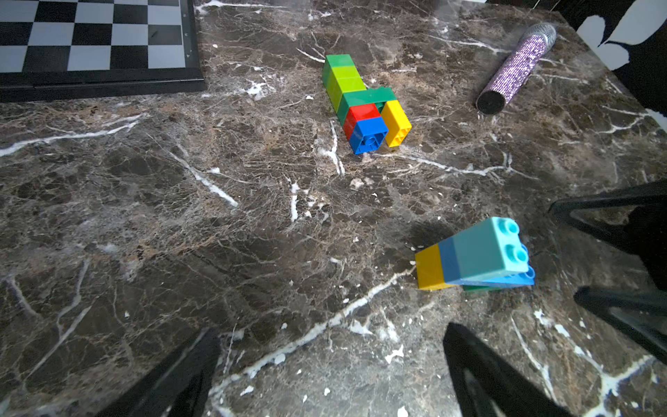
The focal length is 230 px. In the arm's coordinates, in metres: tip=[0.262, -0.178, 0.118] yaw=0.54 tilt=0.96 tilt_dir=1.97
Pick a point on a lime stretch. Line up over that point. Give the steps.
Lime stretch: at (348, 80)
Where the gripper would land: (301, 333)
Gap right in the image: about 0.037 m
Gap up in the image: about 0.243 m
Image right, in the arm's axes = (cos(yaw), sin(yaw)) = (cos(0.54), sin(0.54)) = (0.858, 0.514)
Image up, in the arm's axes = (-sin(yaw), cos(yaw)) = (-0.514, 0.858)
Move = gap right * image right + gap up * image up = 0.037 * (0.858, 0.514) + 0.243 * (-0.514, 0.858) = (-0.093, 0.228) m
Target = tip + move = (0.262, -0.178) + (-0.093, 0.228) = (0.169, 0.050) m
Length of the move = sqrt((-0.093)^2 + 0.228^2) = 0.246 m
Already lined up (within 0.02 m)? 0.246 >= 0.02, so no
